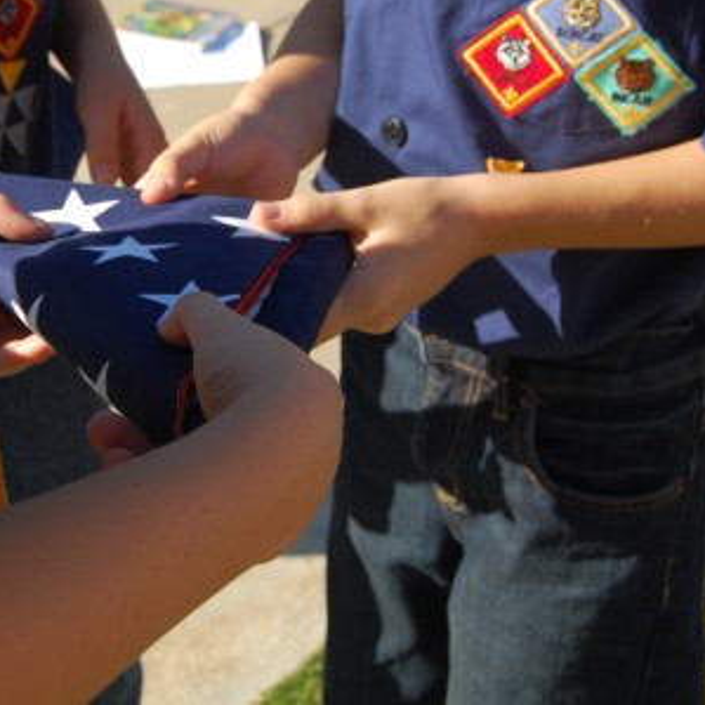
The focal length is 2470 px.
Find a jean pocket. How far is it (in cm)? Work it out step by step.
Position in the image: (611, 444)
Edges: (519, 442), (696, 446)
Size in pixels = sqrt((696 - 519)^2 + (446 - 442)^2) = 177 px
Actual size ≈ 10.4 cm
Distance = focal length * actual size / size in pixels = 2470 * 10.4 / 177 = 145.1 cm
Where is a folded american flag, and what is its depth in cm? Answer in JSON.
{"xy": [147, 281], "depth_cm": 124.5}
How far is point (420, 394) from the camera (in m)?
1.533
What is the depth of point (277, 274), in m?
1.267
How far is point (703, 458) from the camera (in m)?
1.471
